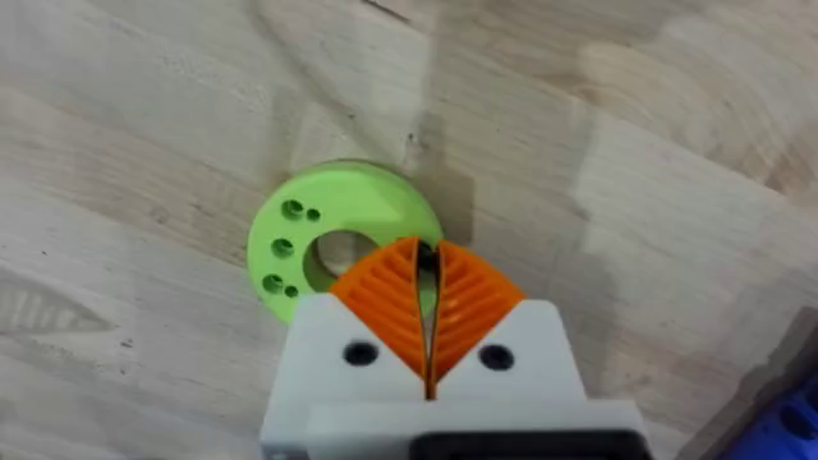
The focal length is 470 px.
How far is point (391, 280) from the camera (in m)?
0.17
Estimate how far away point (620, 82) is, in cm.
19.2
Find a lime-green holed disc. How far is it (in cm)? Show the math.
Pixel: (307, 237)
Opposite edges: (248, 272), (411, 184)
Size in the image = sqrt((411 - 248)**2 + (272 - 184)**2) = 185 px
Actual size ~ 8.3 cm
Distance from the camera = focal length * actual size / size in the image = 470 * 8.3 / 185 = 21.1 cm
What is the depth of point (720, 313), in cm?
23.7
